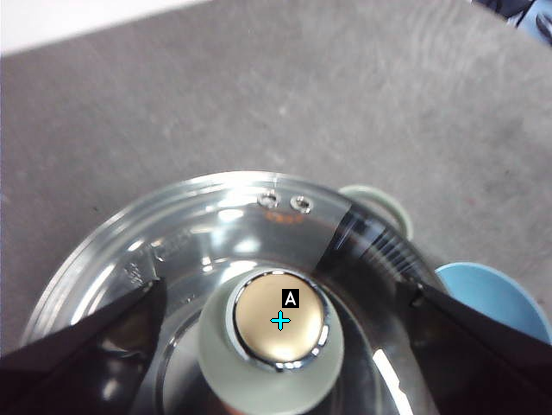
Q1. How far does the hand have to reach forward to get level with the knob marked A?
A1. 3.1 centimeters

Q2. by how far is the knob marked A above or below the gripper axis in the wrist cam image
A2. 3.6 centimeters down

